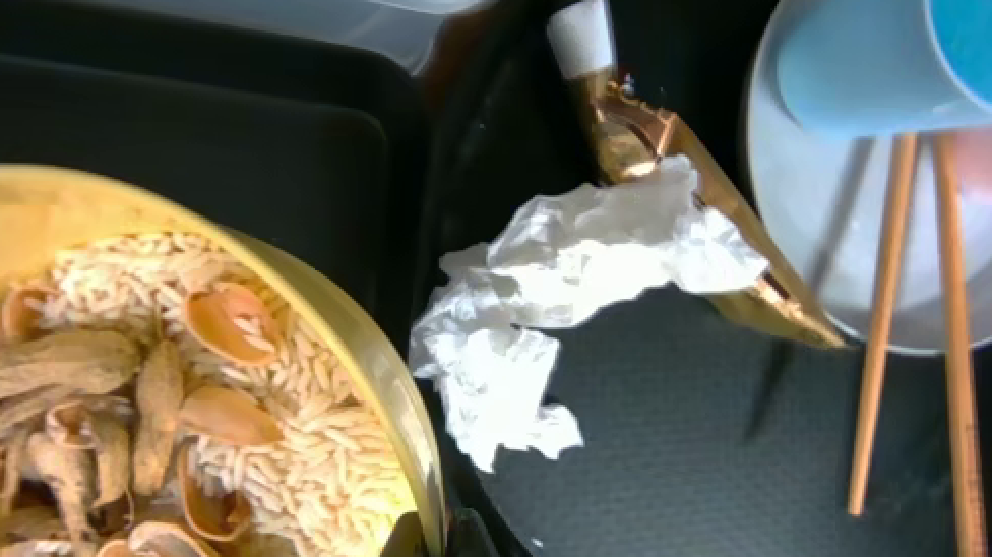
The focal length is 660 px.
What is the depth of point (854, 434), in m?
0.302
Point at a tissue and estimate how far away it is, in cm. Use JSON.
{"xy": [592, 246], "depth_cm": 23.3}
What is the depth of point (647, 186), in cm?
24.2
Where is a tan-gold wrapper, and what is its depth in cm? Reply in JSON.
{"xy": [637, 135], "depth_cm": 24.8}
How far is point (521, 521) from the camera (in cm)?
27.4
